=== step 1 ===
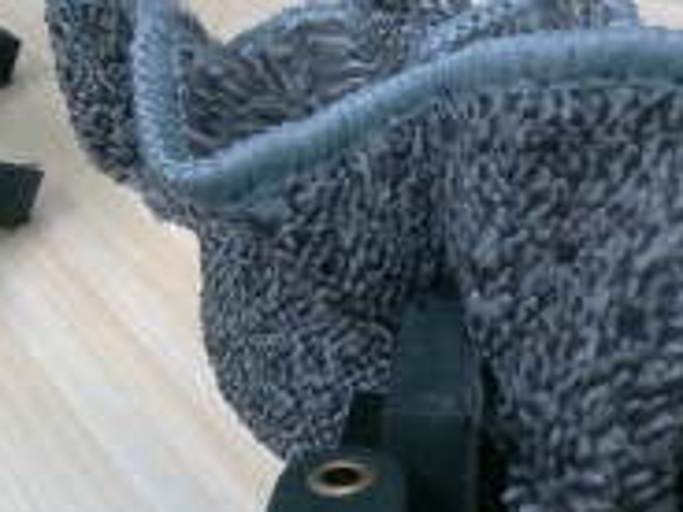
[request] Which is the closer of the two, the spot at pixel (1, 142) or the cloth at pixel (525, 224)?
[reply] The cloth at pixel (525, 224).
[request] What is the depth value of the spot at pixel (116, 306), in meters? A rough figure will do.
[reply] 0.28 m.
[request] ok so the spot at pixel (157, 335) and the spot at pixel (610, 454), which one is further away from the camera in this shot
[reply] The spot at pixel (157, 335).
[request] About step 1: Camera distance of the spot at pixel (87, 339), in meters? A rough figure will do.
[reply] 0.28 m.
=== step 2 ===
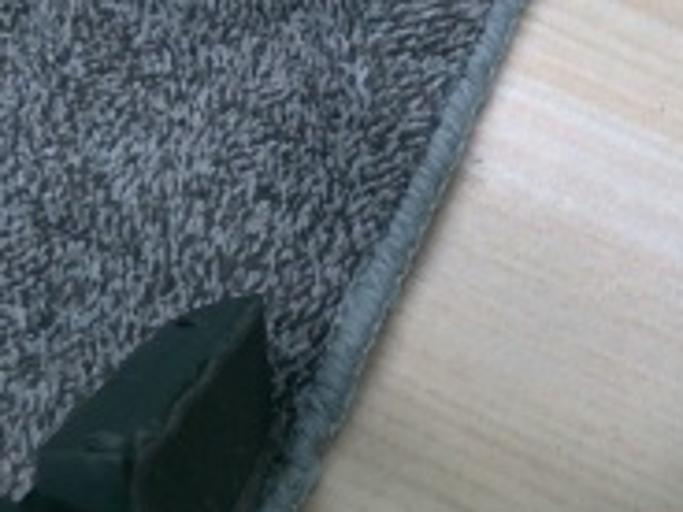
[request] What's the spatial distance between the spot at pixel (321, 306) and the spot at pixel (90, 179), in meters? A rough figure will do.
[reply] 0.03 m.
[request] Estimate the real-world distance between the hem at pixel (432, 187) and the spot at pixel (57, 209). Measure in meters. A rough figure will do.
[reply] 0.05 m.
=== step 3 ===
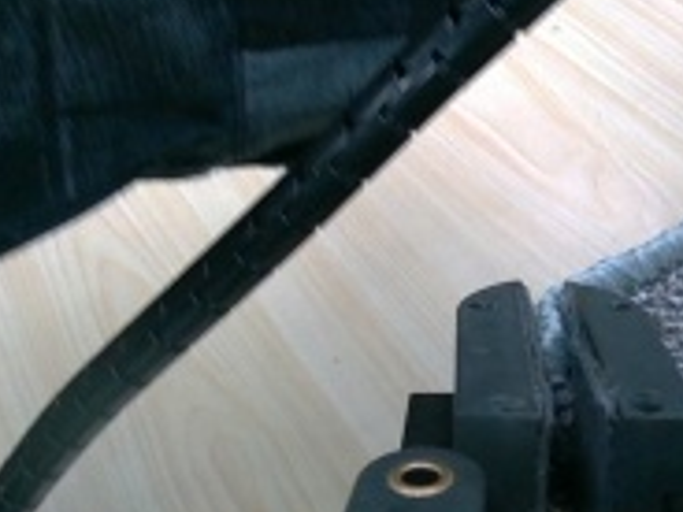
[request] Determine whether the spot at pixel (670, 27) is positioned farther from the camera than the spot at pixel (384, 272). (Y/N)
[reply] Y.
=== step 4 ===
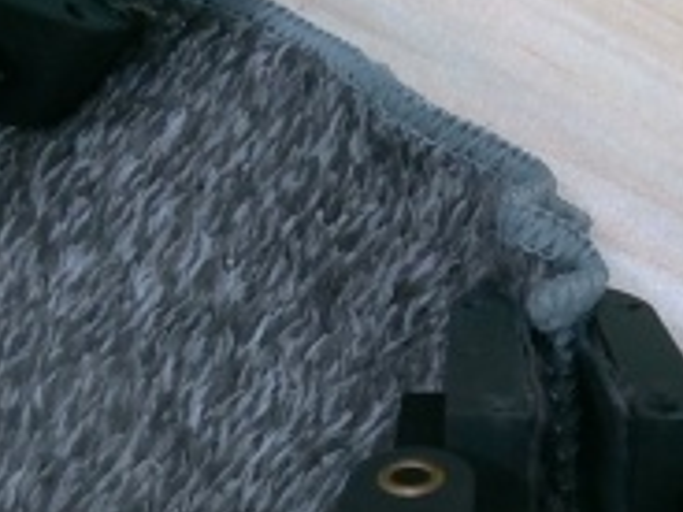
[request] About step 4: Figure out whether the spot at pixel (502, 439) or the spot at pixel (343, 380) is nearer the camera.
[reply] The spot at pixel (502, 439).
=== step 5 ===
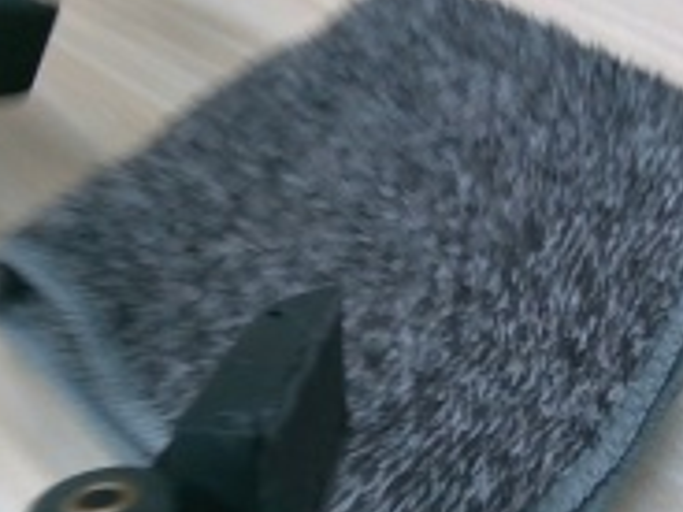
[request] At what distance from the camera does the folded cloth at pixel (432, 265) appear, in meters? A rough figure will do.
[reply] 0.17 m.
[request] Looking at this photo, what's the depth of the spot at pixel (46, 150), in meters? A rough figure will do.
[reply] 0.25 m.
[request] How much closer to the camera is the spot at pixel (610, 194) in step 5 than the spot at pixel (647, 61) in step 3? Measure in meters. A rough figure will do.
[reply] 0.20 m.
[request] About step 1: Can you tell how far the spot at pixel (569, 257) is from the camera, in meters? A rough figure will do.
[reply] 0.08 m.
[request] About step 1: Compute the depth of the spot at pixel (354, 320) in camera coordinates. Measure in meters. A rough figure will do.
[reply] 0.10 m.
